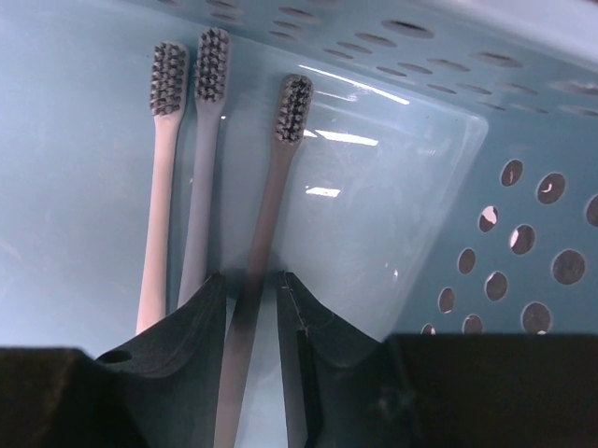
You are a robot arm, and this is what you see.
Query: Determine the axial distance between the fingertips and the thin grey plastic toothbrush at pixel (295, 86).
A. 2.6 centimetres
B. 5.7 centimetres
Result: A
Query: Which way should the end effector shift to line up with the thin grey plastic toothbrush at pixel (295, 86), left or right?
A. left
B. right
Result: B
